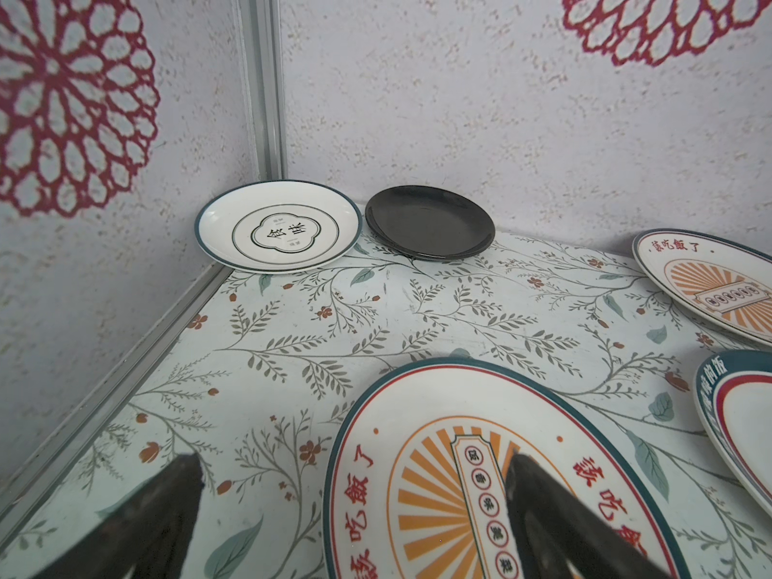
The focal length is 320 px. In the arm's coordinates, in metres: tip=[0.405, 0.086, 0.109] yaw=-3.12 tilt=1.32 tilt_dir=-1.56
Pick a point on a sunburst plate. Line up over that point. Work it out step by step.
Sunburst plate: at (442, 450)
Spot straight below the gripper: (341, 557)
Error right in the image: about 0.063 m
Error up in the image: about 0.052 m
Image right, in the arm's axes = (cos(yaw), sin(yaw)) = (cos(-3.12), sin(-3.12)) = (-1.000, -0.022)
Image up, in the arm's axes = (-sin(yaw), cos(yaw)) = (0.022, -1.000)
Move = error right * image right + error up * image up = 0.063 * (-1.000, -0.022) + 0.052 * (0.022, -1.000) = (-0.062, -0.053) m
Goal = tip + move = (0.405, 0.086) + (-0.062, -0.053) = (0.343, 0.033) m
Distance to move = sqrt((-0.062)^2 + (-0.053)^2) = 0.082 m
Lined up before moving (within 0.02 m)? 0.082 >= 0.02, so no
